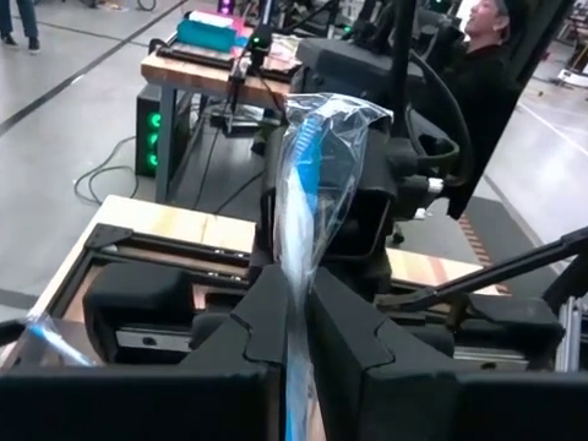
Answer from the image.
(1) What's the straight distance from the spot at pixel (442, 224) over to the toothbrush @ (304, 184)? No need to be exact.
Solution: Straight line: 9 feet.
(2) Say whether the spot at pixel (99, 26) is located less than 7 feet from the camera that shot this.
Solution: Nope
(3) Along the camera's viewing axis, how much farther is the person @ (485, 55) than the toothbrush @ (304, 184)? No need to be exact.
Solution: 5 feet, approximately.
